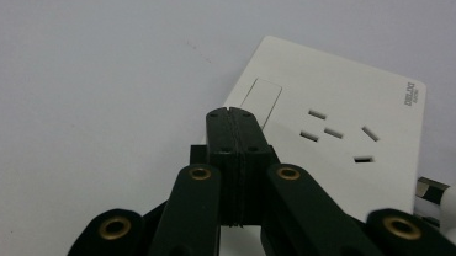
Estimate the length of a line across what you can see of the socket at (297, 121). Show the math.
Real size ~ 8.3 cm
Opposite edges: (227, 100), (416, 159)
Apparent size = sqrt((416 - 227)**2 + (159 - 100)**2) = 198 px
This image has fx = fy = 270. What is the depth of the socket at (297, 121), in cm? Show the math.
Distance from the camera = focal length * real size / apparent size = 270 * 8.3 / 198 = 11.3 cm
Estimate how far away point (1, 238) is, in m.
0.124
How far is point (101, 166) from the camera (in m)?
0.141
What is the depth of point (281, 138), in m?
0.117
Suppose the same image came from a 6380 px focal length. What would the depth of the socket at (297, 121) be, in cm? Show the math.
Distance from the camera = focal length * real size / apparent size = 6380 * 8.3 / 198 = 267.4 cm
